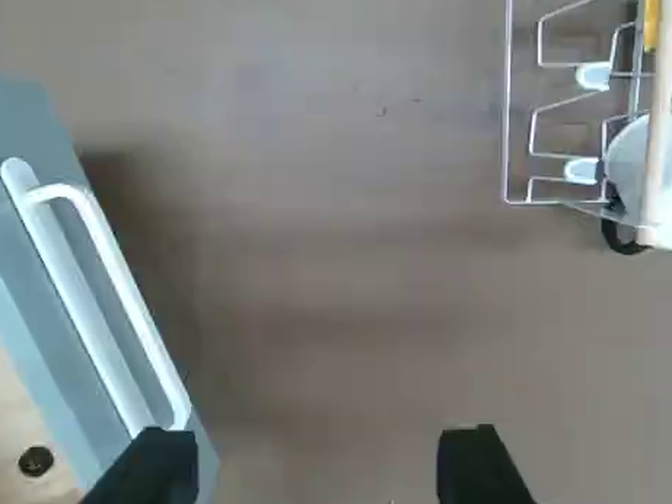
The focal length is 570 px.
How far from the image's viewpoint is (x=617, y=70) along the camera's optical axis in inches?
21.51

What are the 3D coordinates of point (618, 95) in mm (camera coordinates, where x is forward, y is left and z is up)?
(553, -283, 157)

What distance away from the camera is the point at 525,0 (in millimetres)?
536

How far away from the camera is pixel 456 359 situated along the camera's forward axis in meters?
0.616

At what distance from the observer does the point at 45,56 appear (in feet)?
1.796

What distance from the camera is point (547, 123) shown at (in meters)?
0.560

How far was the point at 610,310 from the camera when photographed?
0.604m

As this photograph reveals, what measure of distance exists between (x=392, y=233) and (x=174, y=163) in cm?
23.1

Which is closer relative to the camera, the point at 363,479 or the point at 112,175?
the point at 112,175

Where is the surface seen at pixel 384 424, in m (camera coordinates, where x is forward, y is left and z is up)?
(0.633, -0.055, -0.195)

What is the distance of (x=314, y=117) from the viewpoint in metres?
0.560

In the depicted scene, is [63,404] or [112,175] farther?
[112,175]

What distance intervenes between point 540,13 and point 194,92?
0.343m

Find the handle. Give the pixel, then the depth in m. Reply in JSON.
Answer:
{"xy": [91, 290], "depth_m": 0.344}

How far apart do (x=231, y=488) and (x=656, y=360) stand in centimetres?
50.7

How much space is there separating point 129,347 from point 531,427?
47.0 centimetres

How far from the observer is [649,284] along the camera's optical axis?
23.55 inches

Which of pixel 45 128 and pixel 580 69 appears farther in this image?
pixel 580 69
